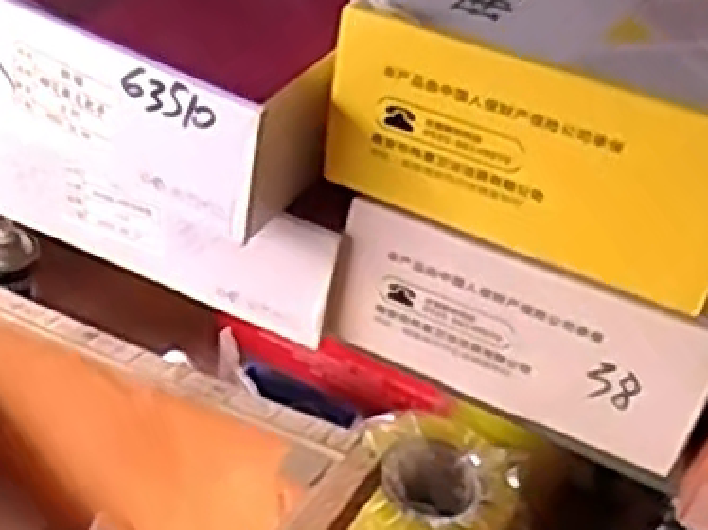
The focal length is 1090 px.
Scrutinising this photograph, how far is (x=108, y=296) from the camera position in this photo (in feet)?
3.59

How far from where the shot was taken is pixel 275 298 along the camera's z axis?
533 mm

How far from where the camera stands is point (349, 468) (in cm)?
50.8

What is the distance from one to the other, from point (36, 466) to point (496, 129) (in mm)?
396

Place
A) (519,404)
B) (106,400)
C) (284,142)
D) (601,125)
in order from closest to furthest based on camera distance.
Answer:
(601,125), (284,142), (519,404), (106,400)

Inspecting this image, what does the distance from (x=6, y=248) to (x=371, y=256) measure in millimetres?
658

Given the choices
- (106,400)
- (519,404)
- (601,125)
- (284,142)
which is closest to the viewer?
(601,125)

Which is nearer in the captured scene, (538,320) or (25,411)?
(538,320)

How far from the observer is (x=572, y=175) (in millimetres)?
434

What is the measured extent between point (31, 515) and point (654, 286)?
43.8 cm

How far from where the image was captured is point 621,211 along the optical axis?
1.419 feet

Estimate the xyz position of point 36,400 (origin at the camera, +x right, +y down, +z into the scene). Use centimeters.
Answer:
(-19.4, 8.3, 66.0)

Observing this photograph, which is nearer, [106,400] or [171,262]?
[171,262]

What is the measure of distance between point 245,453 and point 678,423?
260mm

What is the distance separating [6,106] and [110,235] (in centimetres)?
8.4

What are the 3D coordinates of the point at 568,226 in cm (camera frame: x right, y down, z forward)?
(8.8, -1.6, 44.9)

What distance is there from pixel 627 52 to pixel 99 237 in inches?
11.07

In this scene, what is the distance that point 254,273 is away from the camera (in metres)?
0.53

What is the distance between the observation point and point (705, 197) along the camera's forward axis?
40.9cm

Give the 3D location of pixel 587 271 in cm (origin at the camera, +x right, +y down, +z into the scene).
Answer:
(9.7, 0.3, 45.8)

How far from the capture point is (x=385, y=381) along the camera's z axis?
3.816ft

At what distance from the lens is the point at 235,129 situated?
0.45 meters
